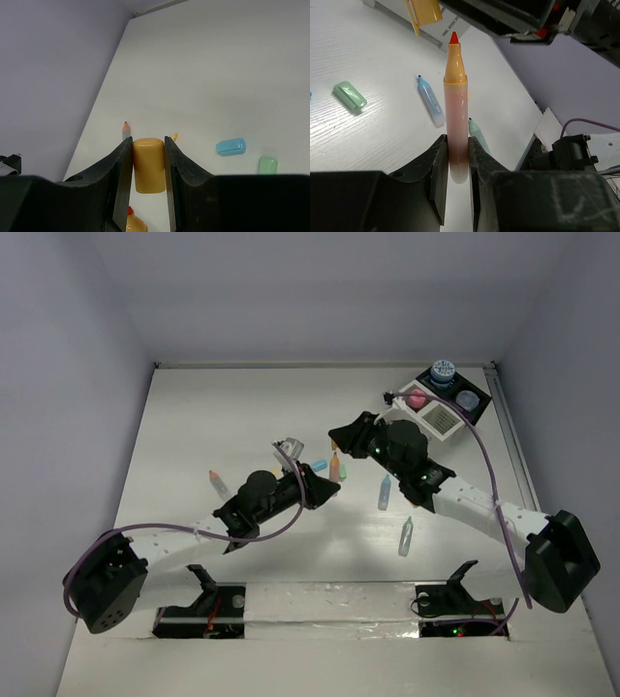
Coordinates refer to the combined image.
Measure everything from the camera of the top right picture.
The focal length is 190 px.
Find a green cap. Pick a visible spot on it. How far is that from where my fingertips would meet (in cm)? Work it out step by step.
Where the fingertips would meet: pixel (458, 139), depth ≈ 14.9 cm
Green cap: pixel (349, 95), depth ≈ 25.5 cm
Forward = object depth − fingertip depth = 25.5 − 14.9 = 10.6 cm
Right of the fingertips ≈ -15.2 cm
Down from the fingertips ≈ -4.9 cm
Straight-line distance = √(forward² + right² + down²) = √(10.6² + (-15.2)² + (-4.9)²) = 19.2 cm
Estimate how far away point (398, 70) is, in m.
0.340
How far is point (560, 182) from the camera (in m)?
0.033
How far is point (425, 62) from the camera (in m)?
0.389
